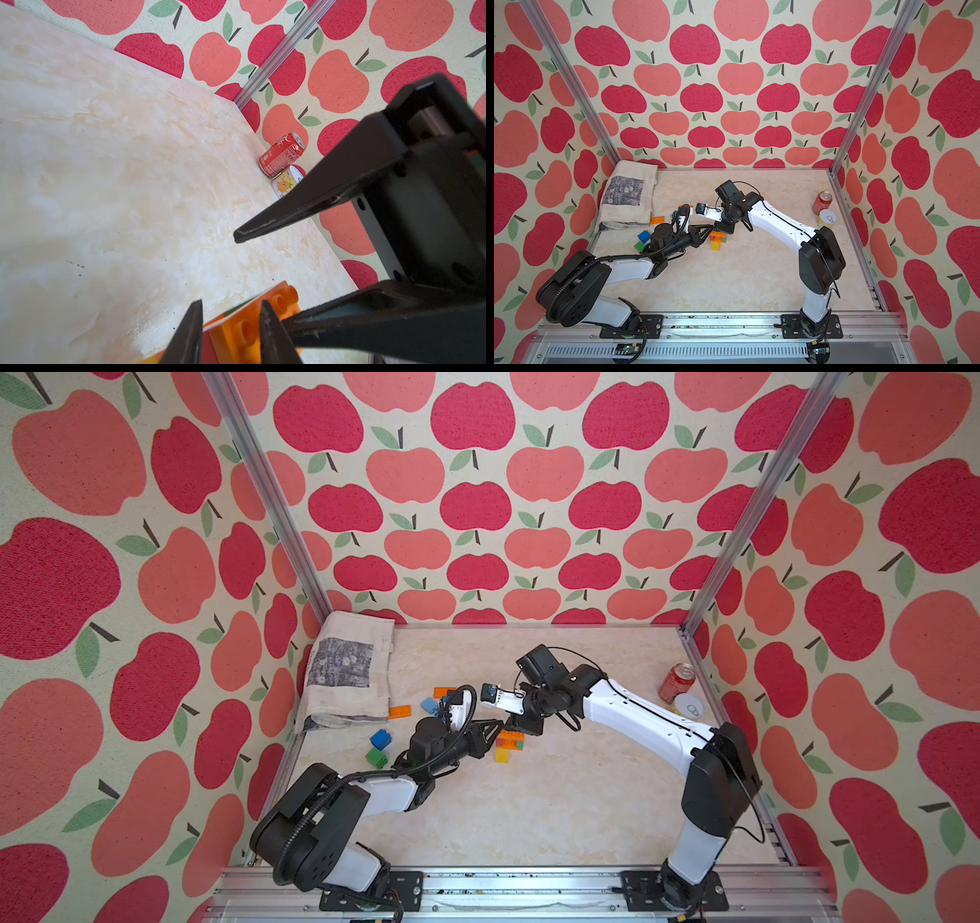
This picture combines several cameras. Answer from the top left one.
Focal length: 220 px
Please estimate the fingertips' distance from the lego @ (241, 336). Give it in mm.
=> 11 millimeters
